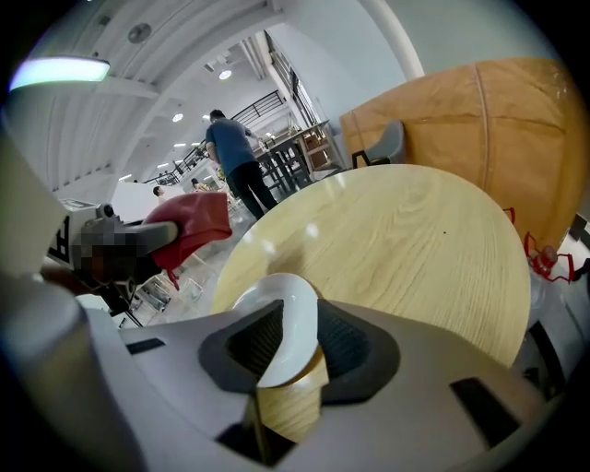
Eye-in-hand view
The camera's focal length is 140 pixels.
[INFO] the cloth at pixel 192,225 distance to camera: 5.8 inches
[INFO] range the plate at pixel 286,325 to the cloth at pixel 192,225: 6.6 inches
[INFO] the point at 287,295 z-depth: 7.2 inches
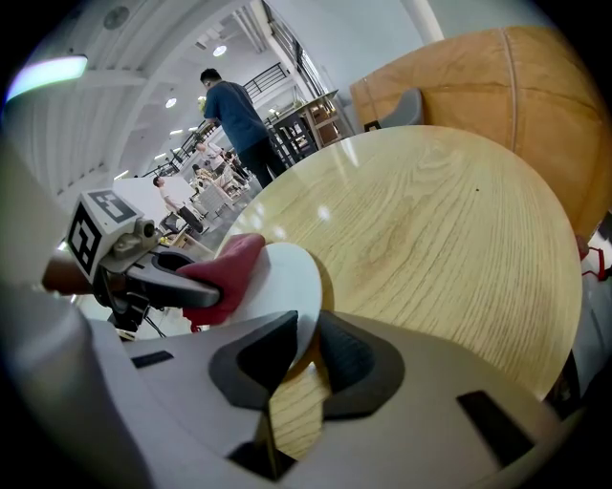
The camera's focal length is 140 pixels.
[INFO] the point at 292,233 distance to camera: 7.9 inches
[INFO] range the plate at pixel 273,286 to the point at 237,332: 3.0 inches
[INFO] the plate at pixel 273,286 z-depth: 5.6 inches
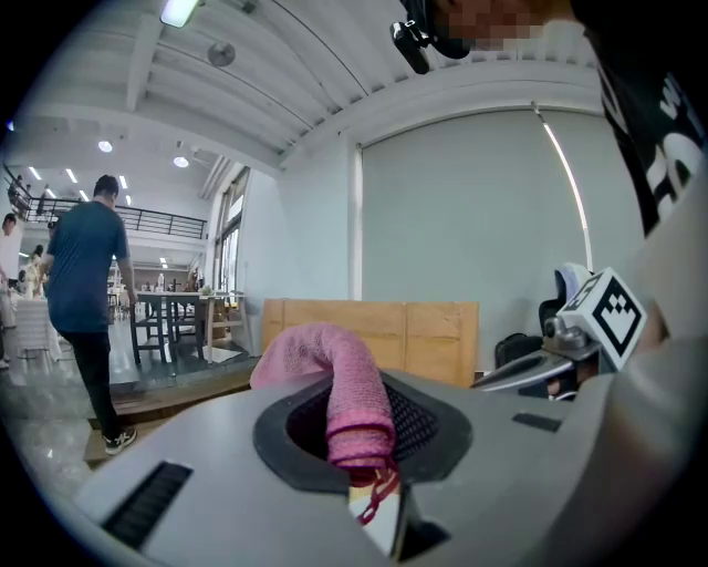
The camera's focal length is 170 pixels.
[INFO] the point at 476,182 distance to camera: 36.7 inches
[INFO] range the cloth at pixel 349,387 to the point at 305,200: 73.0 inches
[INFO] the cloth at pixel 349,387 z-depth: 2.9 inches
